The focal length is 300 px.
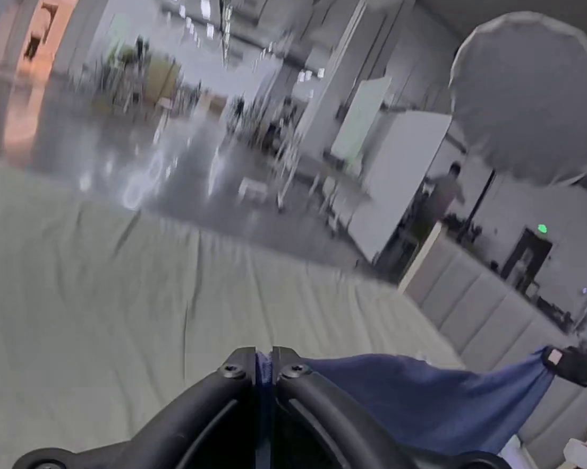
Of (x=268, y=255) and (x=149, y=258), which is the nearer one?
(x=149, y=258)

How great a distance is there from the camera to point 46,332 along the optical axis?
0.404 meters

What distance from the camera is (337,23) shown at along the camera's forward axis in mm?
6236

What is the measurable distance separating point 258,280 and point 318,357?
0.325 metres

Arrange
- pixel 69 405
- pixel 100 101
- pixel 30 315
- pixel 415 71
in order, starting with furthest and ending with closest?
pixel 415 71
pixel 100 101
pixel 30 315
pixel 69 405

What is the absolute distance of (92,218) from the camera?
0.784m

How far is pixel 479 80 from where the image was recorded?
1100 mm

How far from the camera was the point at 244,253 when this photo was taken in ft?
3.571

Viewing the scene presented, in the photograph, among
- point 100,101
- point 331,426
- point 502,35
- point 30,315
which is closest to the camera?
point 331,426

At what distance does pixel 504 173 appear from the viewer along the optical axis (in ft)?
4.296

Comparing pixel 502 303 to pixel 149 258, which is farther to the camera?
pixel 502 303

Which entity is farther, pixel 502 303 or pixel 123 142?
pixel 123 142

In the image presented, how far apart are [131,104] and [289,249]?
473.0 centimetres

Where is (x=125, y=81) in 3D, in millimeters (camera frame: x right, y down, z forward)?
(-3242, -3004, 4787)

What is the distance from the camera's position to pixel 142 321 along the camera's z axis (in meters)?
0.569

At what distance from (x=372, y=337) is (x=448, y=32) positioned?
8.303 metres

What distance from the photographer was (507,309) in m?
0.952

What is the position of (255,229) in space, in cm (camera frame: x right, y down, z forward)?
(-34.7, -4.0, 273.9)

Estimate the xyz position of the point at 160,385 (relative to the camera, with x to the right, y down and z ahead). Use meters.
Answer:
(-0.231, 0.275, 0.462)

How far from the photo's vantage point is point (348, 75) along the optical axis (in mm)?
5618

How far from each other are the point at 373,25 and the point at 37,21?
7.381m

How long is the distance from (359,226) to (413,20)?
18.175 feet

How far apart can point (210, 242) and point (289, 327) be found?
0.419m
